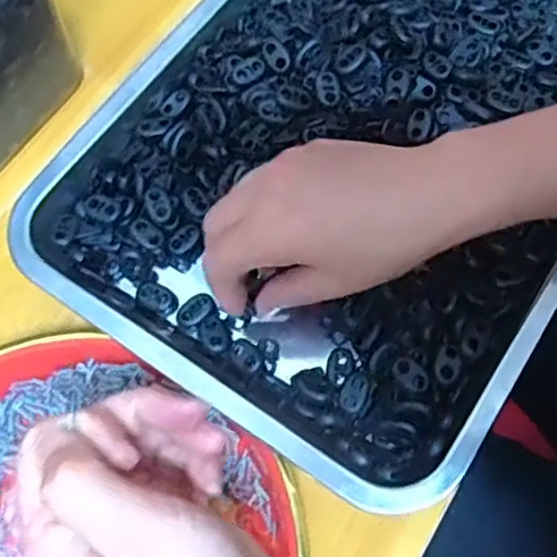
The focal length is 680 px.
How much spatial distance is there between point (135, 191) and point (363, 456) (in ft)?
0.635

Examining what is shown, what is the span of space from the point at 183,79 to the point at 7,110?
0.104 meters

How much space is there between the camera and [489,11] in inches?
15.94

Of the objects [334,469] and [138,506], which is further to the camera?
[334,469]

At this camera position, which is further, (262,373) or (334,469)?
(262,373)

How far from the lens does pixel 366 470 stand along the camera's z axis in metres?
0.317

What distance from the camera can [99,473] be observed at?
233 millimetres

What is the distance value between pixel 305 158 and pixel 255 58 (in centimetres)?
11.3

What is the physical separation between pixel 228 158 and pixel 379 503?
20.1 centimetres

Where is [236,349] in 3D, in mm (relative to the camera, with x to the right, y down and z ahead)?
(-21, 37, 371)

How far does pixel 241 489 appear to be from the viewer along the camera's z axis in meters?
0.345

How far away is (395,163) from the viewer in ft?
0.978

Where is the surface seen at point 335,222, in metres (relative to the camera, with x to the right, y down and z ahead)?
(0.024, -0.024, 0.287)

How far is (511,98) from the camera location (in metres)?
0.365

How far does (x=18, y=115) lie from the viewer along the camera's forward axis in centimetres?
43.1

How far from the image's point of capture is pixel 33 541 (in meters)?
0.236

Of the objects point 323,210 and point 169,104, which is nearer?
point 323,210

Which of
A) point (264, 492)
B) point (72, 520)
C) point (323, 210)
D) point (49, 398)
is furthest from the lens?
point (49, 398)

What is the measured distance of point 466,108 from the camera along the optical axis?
1.169 feet

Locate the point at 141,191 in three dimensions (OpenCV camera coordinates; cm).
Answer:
(-7.7, -5.0, 39.6)

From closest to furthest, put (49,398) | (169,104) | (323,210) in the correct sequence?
(323,210) → (49,398) → (169,104)

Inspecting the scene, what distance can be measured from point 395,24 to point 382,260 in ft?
0.551

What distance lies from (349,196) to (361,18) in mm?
154
